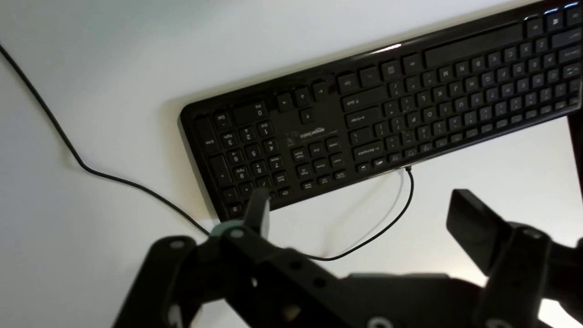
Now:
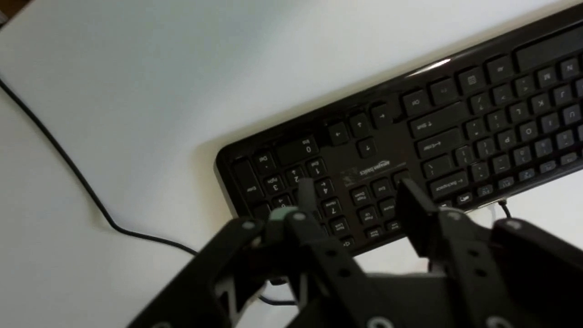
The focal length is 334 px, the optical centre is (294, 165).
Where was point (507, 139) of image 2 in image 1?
[414, 119]
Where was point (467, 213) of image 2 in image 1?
[382, 176]
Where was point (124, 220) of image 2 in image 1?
[94, 161]
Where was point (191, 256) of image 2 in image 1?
[152, 197]
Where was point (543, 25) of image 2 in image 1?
[445, 33]
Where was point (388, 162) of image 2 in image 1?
[323, 129]
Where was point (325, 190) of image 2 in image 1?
[271, 148]
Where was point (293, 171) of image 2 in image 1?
[246, 130]
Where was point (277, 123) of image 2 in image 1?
[235, 89]
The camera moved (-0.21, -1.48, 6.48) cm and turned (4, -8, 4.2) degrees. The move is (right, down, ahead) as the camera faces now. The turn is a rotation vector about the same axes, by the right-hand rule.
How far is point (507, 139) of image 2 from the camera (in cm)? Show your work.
In image 1: (414, 119)
Lens distortion: small
With the camera's turn undone = (414, 119) rotated by (-4, 8, -4.2) degrees = (465, 130)
Shift in x = 465 − 507 = -42 px
Pixels from centre = 465 − 294 = 171 px
Depth = (focal length × move right − pixels from centre × move ahead) ÷ shift = (334 × (-0.21) − 171 × 6.48) ÷ (-42) = (-70.14 − 1108.08) ÷ (-42) = -1178.22 ÷ (-42) = 28.1 cm
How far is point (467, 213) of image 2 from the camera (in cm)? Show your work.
In image 1: (382, 176)
Lens distortion: small
With the camera's turn undone = (382, 176) rotated by (-4, 8, -4.2) degrees = (436, 192)
Shift in x = 436 − 467 = -31 px
Pixels from centre = 436 − 294 = 142 px
Depth = (focal length × move right − pixels from centre × move ahead) ÷ shift = (334 × (-0.21) − 142 × 6.48) ÷ (-31) = (-70.14 − 920.16) ÷ (-31) = -990.3 ÷ (-31) = 31.9 cm
